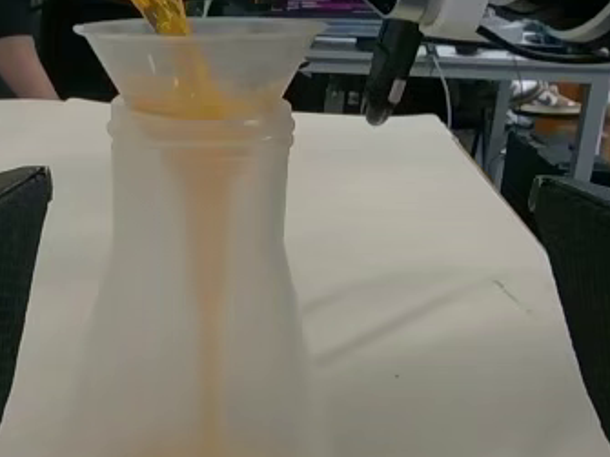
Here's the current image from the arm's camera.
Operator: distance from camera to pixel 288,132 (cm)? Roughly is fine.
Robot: 16 centimeters
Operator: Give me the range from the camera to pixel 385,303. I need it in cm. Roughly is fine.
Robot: 41 centimeters
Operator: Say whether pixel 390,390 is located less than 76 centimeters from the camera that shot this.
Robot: Yes
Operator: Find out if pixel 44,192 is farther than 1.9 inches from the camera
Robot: Yes
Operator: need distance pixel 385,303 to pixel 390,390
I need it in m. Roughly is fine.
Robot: 0.08 meters
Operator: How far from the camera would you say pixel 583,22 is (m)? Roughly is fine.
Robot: 0.34 meters
